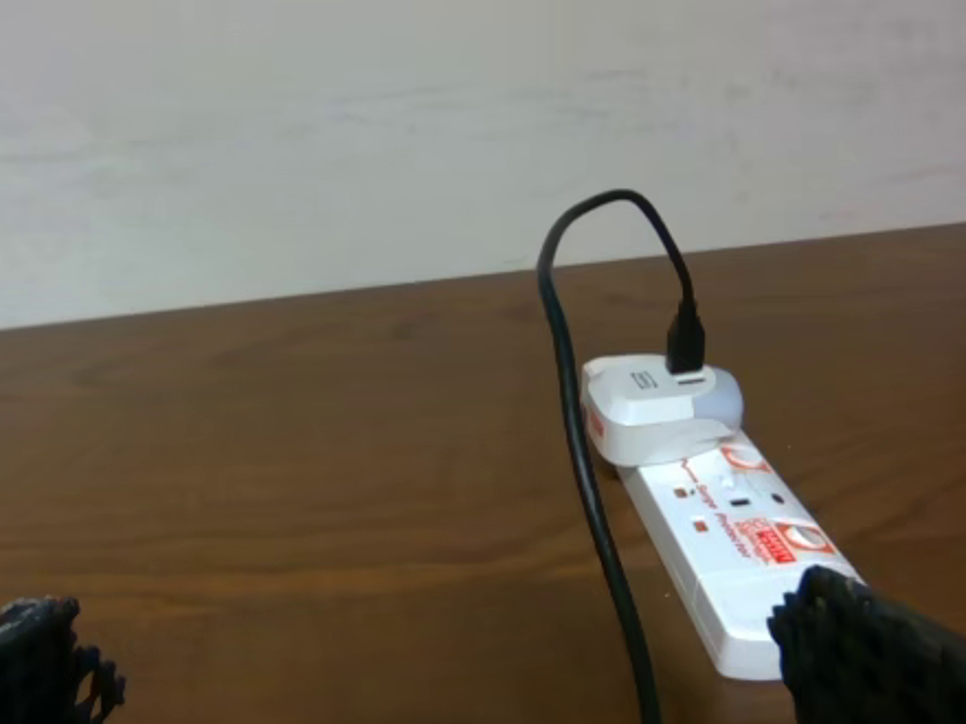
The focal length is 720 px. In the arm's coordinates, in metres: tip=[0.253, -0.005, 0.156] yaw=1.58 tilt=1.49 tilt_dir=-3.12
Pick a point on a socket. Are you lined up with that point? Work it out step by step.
Socket: at (734, 538)
Where the gripper would land if lowered vertically: below the image
Gap right in the image ≈ 0.120 m
Gap up in the image ≈ 0.161 m
Image right, in the arm's axes = (cos(yaw), sin(yaw)) = (cos(1.58), sin(1.58)) = (-0.009, 1.000)
Image up, in the arm's axes = (-sin(yaw), cos(yaw)) = (-1.000, -0.009)
Move = gap right × image right + gap up × image up = 0.120 × (-0.009, 1.000) + 0.161 × (-1.000, -0.009) = (-0.162, 0.119) m
Target = tip + move = (0.253, -0.005) + (-0.162, 0.119) = (0.091, 0.114) m
Distance to move = √((-0.162)² + 0.119²) = 0.201 m
Lined up (within 0.02 m)? 0.201 ≥ 0.02, so no
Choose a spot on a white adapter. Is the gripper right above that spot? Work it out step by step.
White adapter: at (657, 400)
Where the gripper would land if lowered vertically: below the image
Gap right in the image ≈ 0.104 m
Gap up in the image ≈ 0.222 m
Image right, in the arm's axes = (cos(yaw), sin(yaw)) = (cos(1.58), sin(1.58)) = (-0.009, 1.000)
Image up, in the arm's axes = (-sin(yaw), cos(yaw)) = (-1.000, -0.009)
Move = gap right × image right + gap up × image up = 0.104 × (-0.009, 1.000) + 0.222 × (-1.000, -0.009) = (-0.223, 0.102) m
Target = tip + move = (0.253, -0.005) + (-0.223, 0.102) = (0.030, 0.097) m
Distance to move = √((-0.223)² + 0.102²) = 0.245 m
Lined up (within 0.02 m)? 0.245 ≥ 0.02, so no
